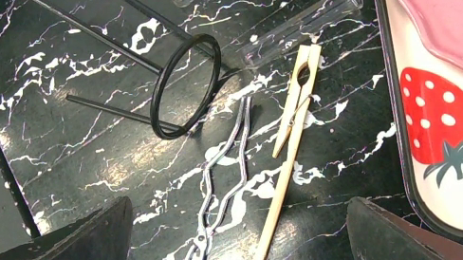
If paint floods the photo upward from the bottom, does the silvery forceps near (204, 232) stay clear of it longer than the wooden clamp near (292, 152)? no
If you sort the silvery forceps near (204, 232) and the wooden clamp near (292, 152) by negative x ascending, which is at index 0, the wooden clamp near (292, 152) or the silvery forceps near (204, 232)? the wooden clamp
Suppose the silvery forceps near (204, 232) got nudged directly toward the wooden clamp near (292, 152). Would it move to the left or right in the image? right
